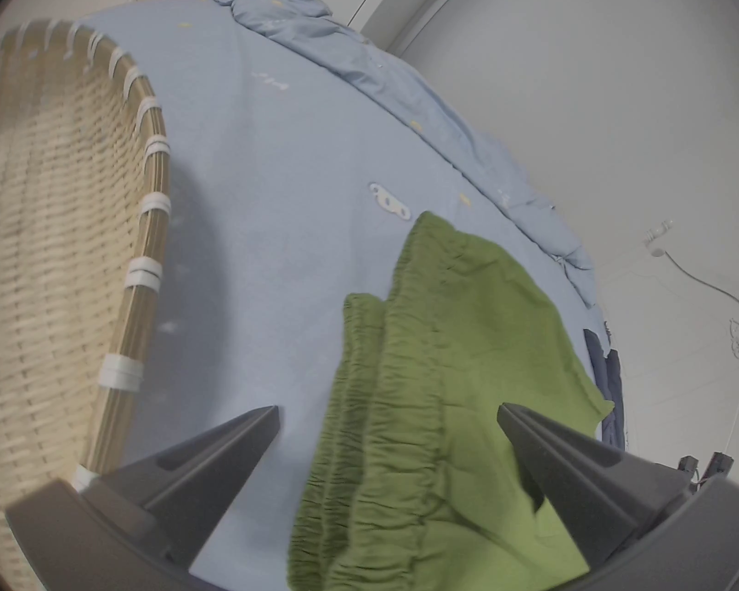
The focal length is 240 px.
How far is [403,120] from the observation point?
36.8 cm

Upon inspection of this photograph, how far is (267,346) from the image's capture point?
106 mm

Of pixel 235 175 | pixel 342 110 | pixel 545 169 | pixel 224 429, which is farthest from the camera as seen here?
pixel 545 169

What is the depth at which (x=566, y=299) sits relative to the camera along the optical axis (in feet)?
1.613

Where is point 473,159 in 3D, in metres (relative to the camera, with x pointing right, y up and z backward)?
(0.217, 0.289, -0.430)

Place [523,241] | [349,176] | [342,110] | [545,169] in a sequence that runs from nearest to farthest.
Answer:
1. [349,176]
2. [342,110]
3. [523,241]
4. [545,169]

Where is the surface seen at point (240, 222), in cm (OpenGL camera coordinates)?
(-7.5, 4.2, -12.5)

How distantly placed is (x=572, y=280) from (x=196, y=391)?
90.7 cm

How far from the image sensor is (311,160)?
0.607 ft

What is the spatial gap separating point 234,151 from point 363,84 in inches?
13.86

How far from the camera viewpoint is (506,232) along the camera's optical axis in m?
0.402

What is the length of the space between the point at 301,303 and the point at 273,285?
0.018 metres

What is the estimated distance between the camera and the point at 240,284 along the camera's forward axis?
0.368 feet

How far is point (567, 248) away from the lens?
573 mm

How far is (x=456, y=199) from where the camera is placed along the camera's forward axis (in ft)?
1.049

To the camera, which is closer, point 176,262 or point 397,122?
point 176,262

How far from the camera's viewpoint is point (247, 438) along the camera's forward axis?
0.226 ft

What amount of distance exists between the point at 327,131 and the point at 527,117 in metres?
1.264

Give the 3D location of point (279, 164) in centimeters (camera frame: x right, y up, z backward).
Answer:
(-7.0, 9.9, -16.2)

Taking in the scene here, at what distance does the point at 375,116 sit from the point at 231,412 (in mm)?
406

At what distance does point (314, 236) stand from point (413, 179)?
0.600ft

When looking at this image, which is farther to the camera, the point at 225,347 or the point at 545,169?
the point at 545,169
